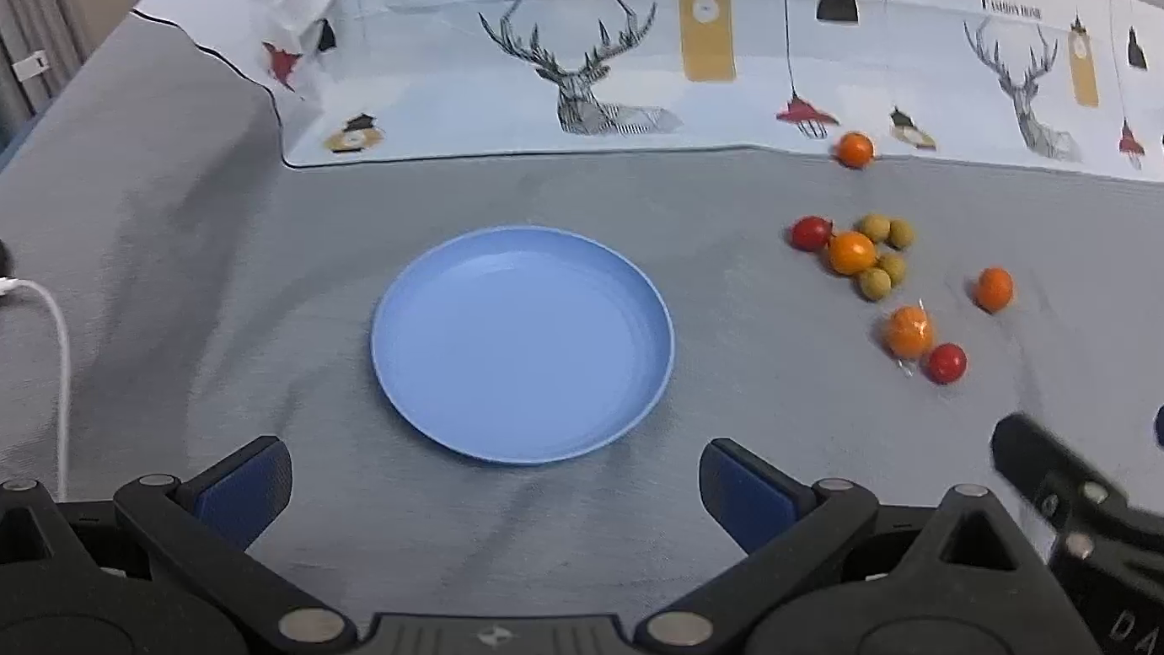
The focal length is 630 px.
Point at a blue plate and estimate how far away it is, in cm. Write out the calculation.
Position in the image: (515, 342)
Endpoints: (371, 345), (673, 345)
Apparent span = 673 − 371 = 302 px
Real span ≈ 19.8 cm
Depth = focal length × real span ÷ apparent span = 630 × 19.8 ÷ 302 = 41.3 cm
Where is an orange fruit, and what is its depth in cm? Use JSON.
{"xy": [852, 251], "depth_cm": 44.3}
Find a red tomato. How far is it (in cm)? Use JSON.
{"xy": [810, 233], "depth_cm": 46.8}
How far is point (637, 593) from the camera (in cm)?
30.4
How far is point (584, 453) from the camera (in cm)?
35.4
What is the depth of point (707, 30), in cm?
62.7
